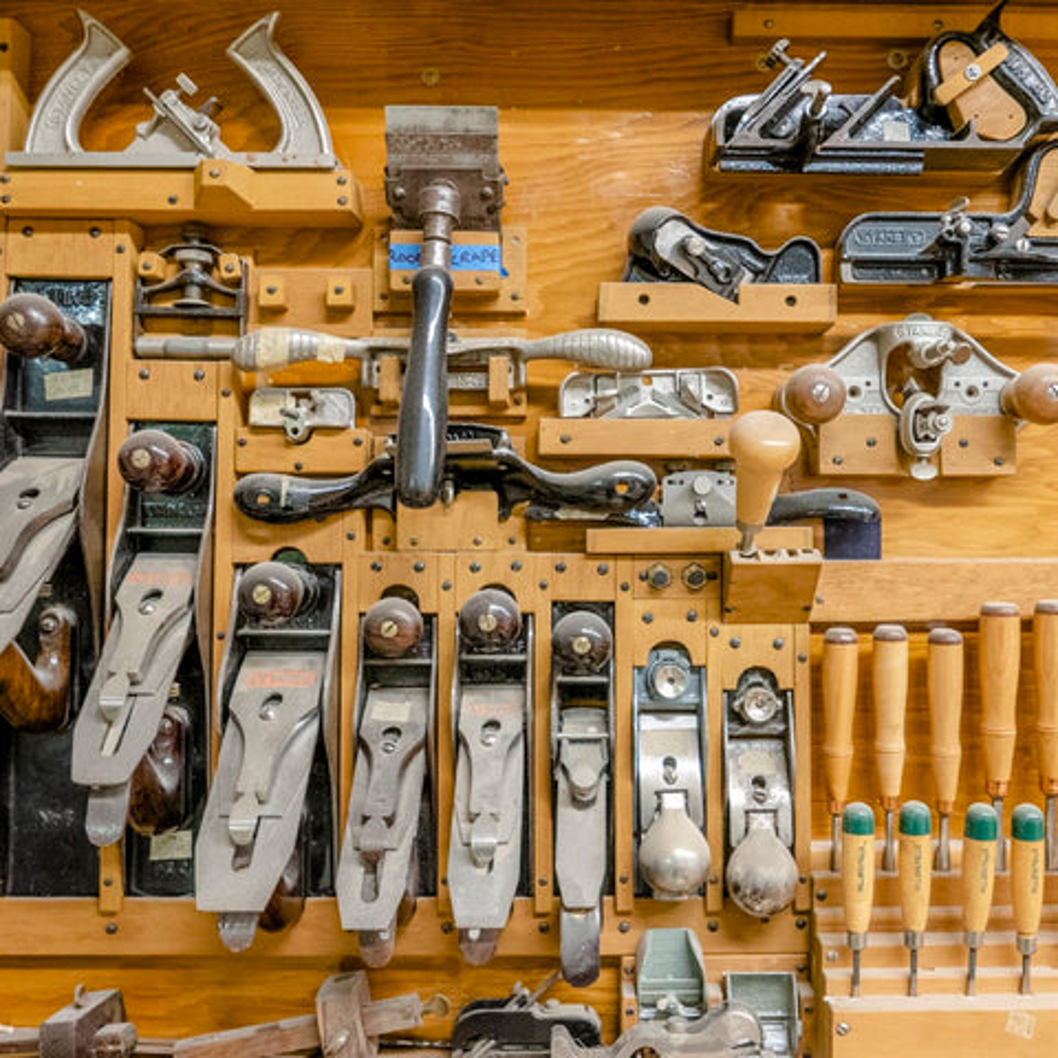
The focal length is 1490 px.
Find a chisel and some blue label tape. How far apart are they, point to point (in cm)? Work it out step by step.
Chisel: pixel (999, 704), depth ≈ 94.4 cm
Blue label tape: pixel (459, 256), depth ≈ 99.4 cm
Difference in the image plane ≈ 45.2 cm
Depth difference = 99.4 - 94.4 = 5.0 cm
Straight-line distance = √(difference in the image plane² + depth difference²) = √(45.2² + 5.0²) = 45.5 cm
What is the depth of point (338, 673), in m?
0.962
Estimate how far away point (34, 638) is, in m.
0.973
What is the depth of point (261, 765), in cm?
90.4
